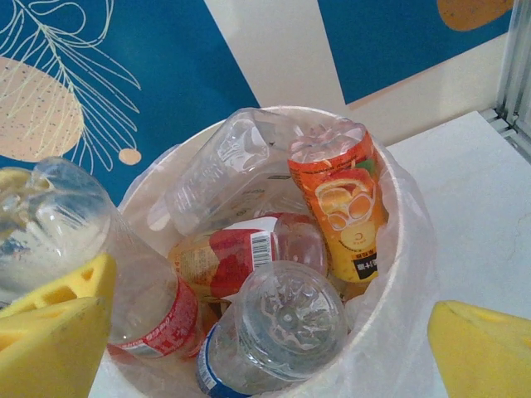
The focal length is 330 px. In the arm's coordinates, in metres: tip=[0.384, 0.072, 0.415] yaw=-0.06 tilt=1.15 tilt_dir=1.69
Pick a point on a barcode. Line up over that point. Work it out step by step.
Barcode: at (261, 248)
Going straight down, the gripper lands at: (342, 373)
Gap right in the image ≈ -0.048 m
Gap up in the image ≈ 0.084 m
Image right, in the arm's axes = (cos(yaw), sin(yaw)) = (cos(-0.06), sin(-0.06)) = (0.998, -0.060)
Image up, in the arm's axes = (-sin(yaw), cos(yaw)) = (0.060, 0.998)
Move = gap right × image right + gap up × image up = -0.048 × (0.998, -0.060) + 0.084 × (0.060, 0.998) = (-0.043, 0.087) m
Target = tip + move = (0.384, 0.072) + (-0.043, 0.087) = (0.341, 0.159) m
Length of the move = √((-0.043)² + 0.087²) = 0.097 m
Lined up before the move (within 0.02 m)? 0.097 ≥ 0.02, so no
